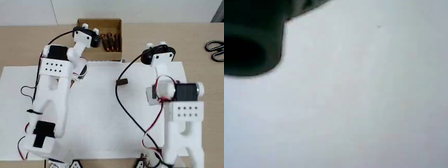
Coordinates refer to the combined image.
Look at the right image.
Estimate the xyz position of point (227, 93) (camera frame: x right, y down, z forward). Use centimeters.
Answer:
(-12.1, 1.1, 26.1)

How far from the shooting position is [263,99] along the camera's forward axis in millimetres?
263

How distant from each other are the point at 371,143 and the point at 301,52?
0.13 meters

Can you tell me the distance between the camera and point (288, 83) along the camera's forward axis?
0.26 m

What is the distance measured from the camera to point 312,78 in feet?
0.86

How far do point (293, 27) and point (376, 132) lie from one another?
0.15m

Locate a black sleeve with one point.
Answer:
(235, 45)

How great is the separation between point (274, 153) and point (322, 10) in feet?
0.56

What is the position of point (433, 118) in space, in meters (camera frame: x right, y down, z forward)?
(0.111, 0.039, 0.272)

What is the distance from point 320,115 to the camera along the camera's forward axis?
26.7cm

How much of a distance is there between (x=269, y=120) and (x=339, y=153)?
88 millimetres

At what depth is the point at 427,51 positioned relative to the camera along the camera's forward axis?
0.865ft

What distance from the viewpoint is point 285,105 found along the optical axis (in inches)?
10.40

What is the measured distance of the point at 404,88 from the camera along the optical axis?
0.27 meters

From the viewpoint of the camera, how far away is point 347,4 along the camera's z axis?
0.837ft
